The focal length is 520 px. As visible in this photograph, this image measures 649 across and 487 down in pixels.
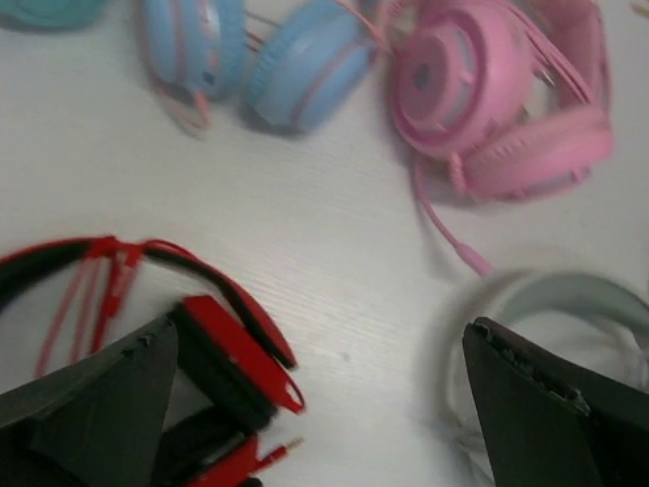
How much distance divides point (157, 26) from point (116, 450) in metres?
0.264

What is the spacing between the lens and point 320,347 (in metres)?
0.358

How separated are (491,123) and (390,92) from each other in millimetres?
99

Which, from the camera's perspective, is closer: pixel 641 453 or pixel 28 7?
pixel 641 453

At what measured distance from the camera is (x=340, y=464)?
13.78 inches

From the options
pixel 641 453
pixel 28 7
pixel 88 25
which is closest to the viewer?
pixel 641 453

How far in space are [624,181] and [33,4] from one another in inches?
18.34

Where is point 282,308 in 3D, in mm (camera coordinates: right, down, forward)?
(-29, 45, 355)

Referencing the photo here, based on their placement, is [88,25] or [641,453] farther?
[88,25]

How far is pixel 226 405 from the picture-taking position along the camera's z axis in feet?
0.858

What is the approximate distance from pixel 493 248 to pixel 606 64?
180 millimetres

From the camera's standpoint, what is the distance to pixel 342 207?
37.6 centimetres

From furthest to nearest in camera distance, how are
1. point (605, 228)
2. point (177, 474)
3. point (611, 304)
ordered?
1. point (605, 228)
2. point (611, 304)
3. point (177, 474)

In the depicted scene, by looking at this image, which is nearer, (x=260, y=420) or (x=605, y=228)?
(x=260, y=420)

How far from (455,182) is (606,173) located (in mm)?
180

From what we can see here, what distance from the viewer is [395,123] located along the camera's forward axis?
395mm

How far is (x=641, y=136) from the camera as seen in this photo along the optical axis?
458 millimetres

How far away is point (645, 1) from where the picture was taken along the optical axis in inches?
18.96

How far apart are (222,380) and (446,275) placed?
0.651ft

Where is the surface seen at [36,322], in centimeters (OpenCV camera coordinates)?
(-17.5, 4.8, 31.0)

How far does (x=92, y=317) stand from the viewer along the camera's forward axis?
315 mm

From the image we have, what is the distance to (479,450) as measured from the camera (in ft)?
1.051

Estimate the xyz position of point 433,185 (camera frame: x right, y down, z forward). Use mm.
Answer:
(83, -45, 396)
